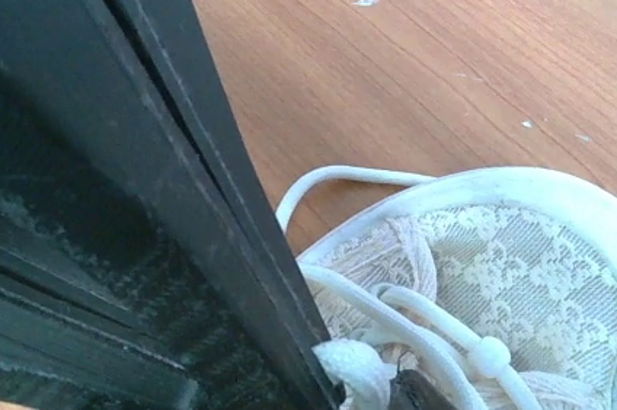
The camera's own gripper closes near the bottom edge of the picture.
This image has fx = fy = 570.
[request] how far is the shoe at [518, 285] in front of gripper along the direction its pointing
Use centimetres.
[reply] 6.2 centimetres.
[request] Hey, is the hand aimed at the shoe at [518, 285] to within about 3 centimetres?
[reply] No.
